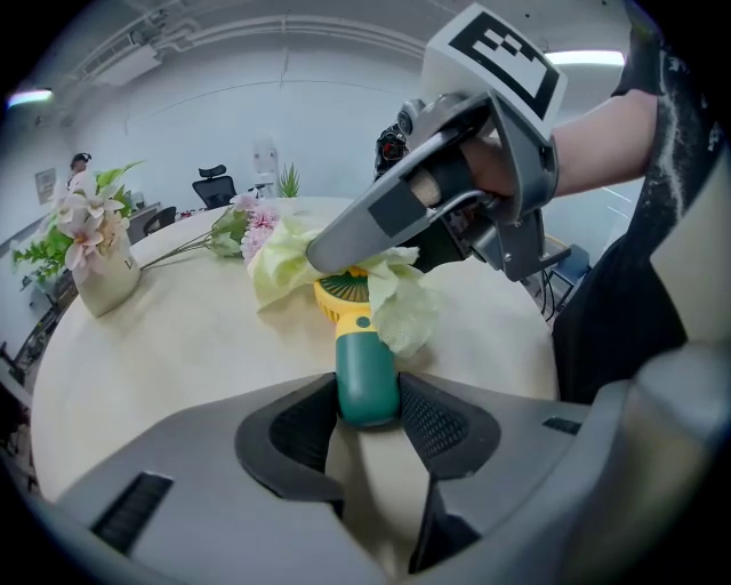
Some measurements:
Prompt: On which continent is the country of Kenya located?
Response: Kenya is located on the continent of Africa.

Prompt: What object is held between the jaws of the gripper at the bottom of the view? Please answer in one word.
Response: Fan

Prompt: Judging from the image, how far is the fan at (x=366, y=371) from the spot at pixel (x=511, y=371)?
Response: about 14.3 cm

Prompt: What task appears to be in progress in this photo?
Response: A small handheld device appears to be being wiped with a pale yellow-green cloth.

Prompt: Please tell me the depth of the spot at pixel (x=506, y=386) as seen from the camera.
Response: about 11.5 cm

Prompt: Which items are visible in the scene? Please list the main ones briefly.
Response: Table, vase, flowers, handheld fan, cloth, grippers, office chair

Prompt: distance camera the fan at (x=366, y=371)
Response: about 10.2 cm

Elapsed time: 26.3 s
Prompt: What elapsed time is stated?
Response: The stated elapsed time is 26.3 s.

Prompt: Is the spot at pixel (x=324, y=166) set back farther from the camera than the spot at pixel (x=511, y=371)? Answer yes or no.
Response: yes

